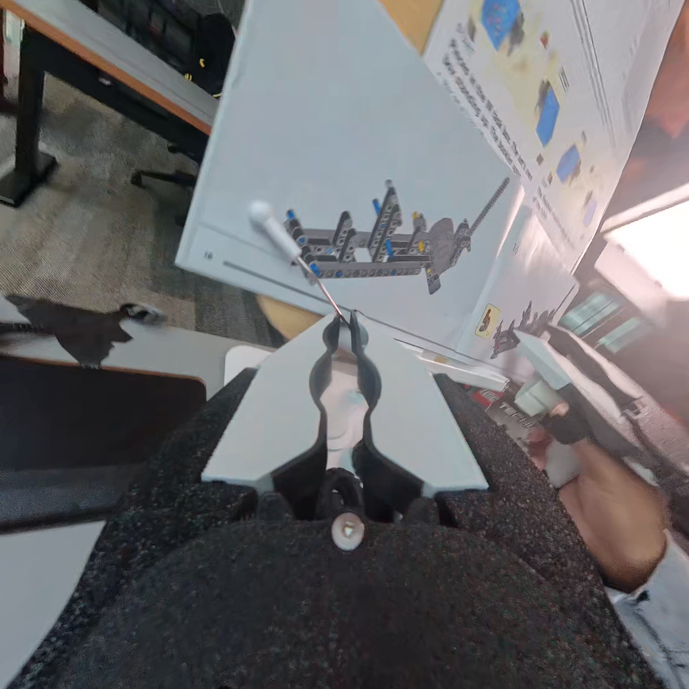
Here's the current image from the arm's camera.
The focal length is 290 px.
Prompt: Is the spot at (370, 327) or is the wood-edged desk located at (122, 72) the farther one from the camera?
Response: wood-edged desk located at (122, 72)

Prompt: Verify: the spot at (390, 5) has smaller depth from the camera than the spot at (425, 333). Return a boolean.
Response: true

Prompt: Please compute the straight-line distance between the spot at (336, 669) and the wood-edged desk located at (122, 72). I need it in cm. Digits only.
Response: 143.0

